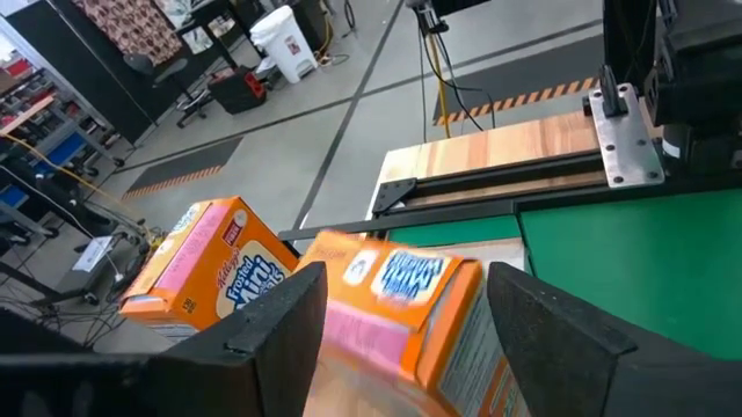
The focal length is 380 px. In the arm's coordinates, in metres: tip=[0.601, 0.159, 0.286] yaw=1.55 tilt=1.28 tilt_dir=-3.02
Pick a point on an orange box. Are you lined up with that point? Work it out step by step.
Orange box: at (220, 261)
Going straight down, the gripper lands at: (417, 291)
Error right in the picture ≈ -0.111 m
Error up in the picture ≈ 0.068 m
Picture right, in the arm's axes = (cos(yaw), sin(yaw)) = (cos(1.55), sin(1.55)) = (0.021, 1.000)
Picture up, in the arm's axes = (-sin(yaw), cos(yaw)) = (-1.000, 0.021)
Move = error right × picture right + error up × picture up = -0.111 × (0.021, 1.000) + 0.068 × (-1.000, 0.021) = (-0.070, -0.110) m
Target = tip + move = (0.601, 0.159) + (-0.070, -0.110) = (0.531, 0.049) m
Distance to move = √((-0.070)² + (-0.110)²) = 0.130 m
Lined up (within 0.02 m)? 0.130 ≥ 0.02, so no
